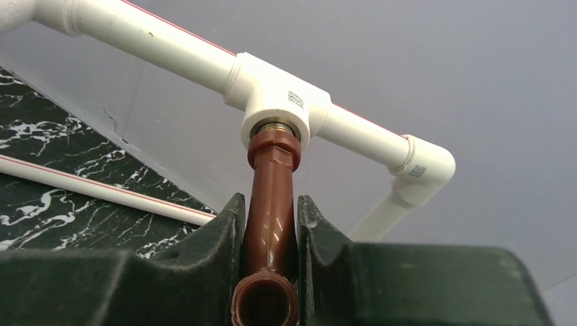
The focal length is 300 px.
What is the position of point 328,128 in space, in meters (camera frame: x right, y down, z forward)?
(0.026, -0.025, 0.190)

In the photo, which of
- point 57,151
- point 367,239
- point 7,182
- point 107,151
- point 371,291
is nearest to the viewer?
point 371,291

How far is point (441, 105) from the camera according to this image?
42.2 cm

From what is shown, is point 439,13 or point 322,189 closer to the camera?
point 439,13

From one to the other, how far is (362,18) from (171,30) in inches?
12.74

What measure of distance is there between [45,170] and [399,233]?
1.959 feet

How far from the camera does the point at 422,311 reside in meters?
0.030

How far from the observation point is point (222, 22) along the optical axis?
1.494 feet

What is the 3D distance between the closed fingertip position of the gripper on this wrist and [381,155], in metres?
0.098

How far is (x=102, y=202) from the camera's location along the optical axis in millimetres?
489

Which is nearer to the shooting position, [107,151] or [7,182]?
[7,182]

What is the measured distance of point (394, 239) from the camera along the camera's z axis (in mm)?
539

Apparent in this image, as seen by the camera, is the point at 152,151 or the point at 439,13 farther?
the point at 152,151

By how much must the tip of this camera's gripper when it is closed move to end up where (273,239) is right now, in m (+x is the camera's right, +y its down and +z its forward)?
(0.002, 0.009, -0.041)

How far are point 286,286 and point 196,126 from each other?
499 mm

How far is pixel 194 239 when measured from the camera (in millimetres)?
88

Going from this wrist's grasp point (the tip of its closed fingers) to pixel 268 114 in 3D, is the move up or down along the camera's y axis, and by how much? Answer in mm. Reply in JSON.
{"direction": "up", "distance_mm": 44}

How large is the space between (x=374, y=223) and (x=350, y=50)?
10.69 inches

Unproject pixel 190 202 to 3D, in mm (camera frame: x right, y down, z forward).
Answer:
(-194, 71, 581)

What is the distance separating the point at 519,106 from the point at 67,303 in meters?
0.503

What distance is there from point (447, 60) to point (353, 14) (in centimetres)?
14.2

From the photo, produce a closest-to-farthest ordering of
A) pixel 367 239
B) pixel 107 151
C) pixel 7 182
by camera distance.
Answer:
1. pixel 367 239
2. pixel 7 182
3. pixel 107 151

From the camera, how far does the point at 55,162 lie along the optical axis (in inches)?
19.68

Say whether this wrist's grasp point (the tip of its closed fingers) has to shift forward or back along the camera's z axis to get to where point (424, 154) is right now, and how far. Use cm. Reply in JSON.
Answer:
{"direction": "forward", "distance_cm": 6.4}

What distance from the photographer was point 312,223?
4.03 inches

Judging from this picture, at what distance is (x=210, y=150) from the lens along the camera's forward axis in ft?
1.838

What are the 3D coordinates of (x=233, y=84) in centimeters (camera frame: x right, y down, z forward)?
(-3.1, -4.5, 16.4)
